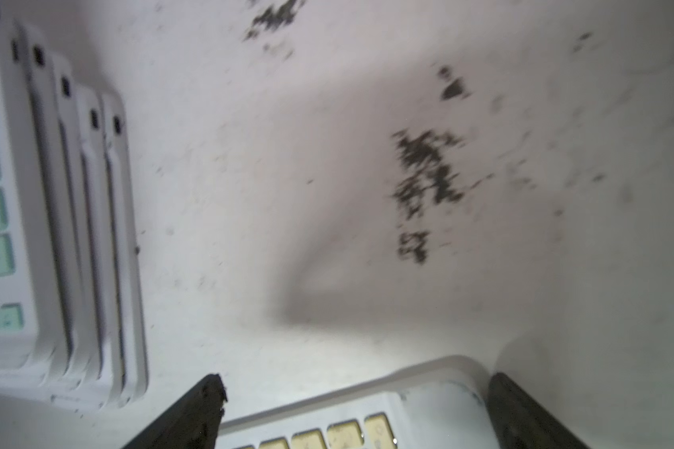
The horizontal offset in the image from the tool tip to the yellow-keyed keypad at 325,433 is 1.3cm left.
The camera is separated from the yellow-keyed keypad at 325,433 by 11.3cm.
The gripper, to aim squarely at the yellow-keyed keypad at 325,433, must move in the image down.
